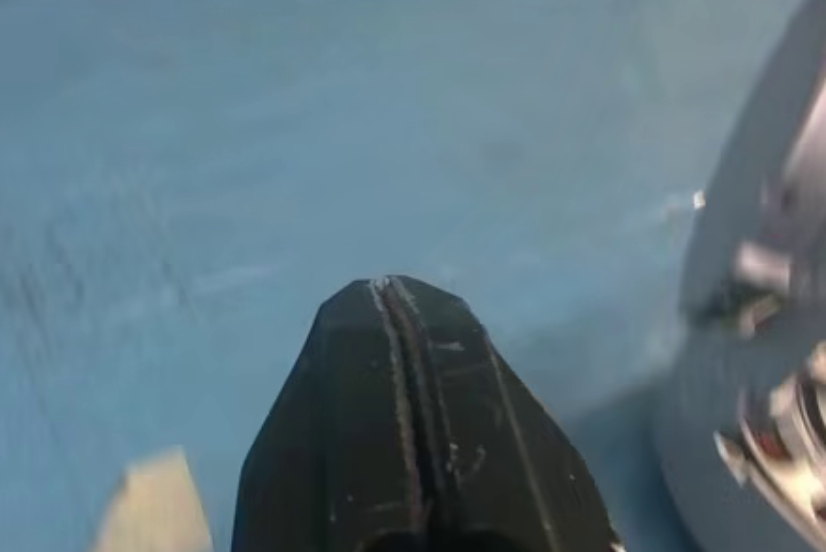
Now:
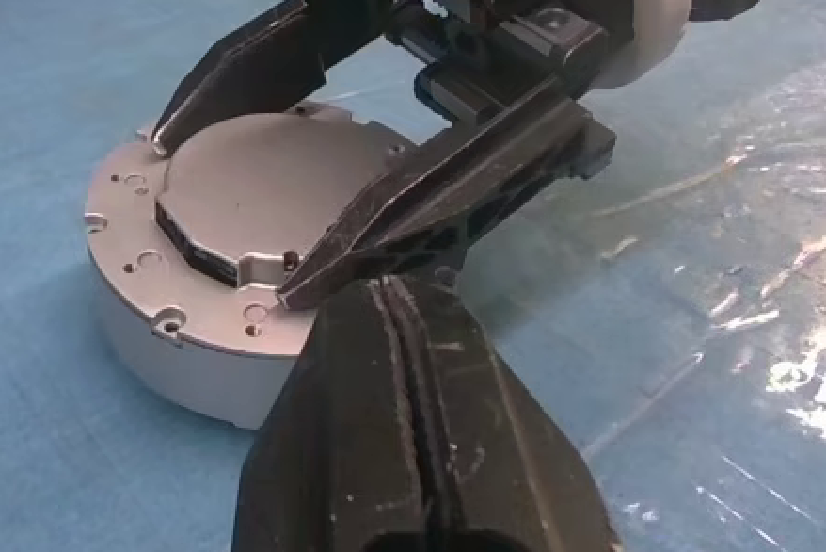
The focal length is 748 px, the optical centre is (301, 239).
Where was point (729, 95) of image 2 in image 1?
out of view
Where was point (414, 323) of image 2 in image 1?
on the gripper
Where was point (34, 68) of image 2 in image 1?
[391, 106]
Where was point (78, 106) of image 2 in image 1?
[462, 164]
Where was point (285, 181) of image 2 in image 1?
out of view
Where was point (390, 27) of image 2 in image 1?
out of view
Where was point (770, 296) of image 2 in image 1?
out of view
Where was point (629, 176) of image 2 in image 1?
out of view
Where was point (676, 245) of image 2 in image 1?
out of view
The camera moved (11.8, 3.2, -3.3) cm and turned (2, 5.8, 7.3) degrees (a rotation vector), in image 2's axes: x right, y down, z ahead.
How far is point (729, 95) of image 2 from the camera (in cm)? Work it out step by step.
Match in image 1: out of view, so can't triangulate
Estimated depth ≈ 32.7 cm
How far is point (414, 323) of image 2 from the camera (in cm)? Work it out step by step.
Match in image 1: it moves with the camera, so can't triangulate
Estimated depth ≈ 8.1 cm
